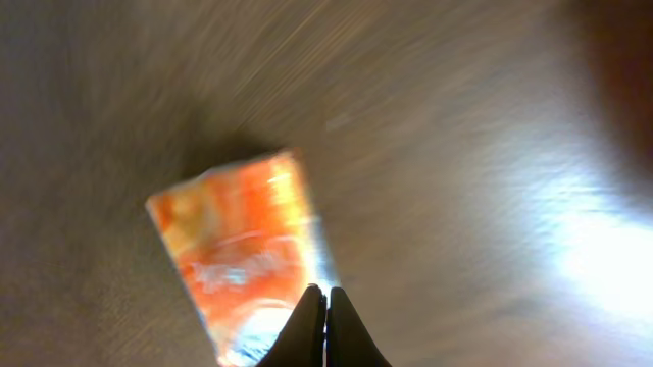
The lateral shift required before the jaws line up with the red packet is 2.0 cm to the left.
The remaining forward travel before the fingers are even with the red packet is 3.5 cm.
